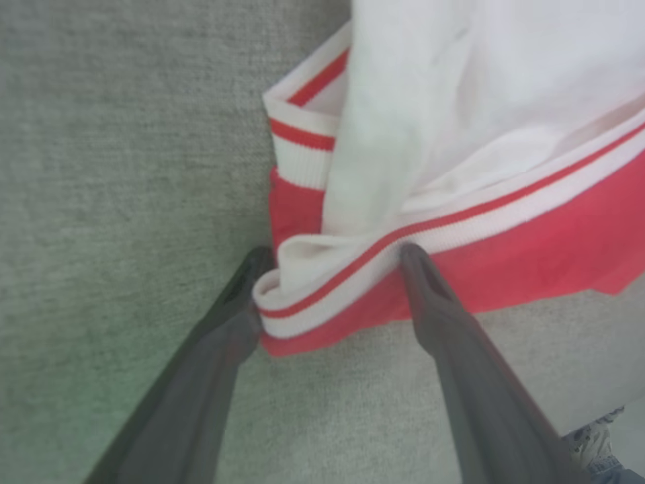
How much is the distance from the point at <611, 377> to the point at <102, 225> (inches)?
Roughly 9.8 in.
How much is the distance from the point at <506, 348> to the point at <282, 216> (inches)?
Roughly 4.5 in.
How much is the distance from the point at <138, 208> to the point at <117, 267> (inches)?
Roughly 0.6 in.
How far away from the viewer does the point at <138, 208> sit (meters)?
Roughly 0.084 m.
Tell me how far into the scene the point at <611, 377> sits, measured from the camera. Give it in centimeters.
Roughly 17.3 cm.
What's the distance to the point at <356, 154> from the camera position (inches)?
Roughly 3.4 in.
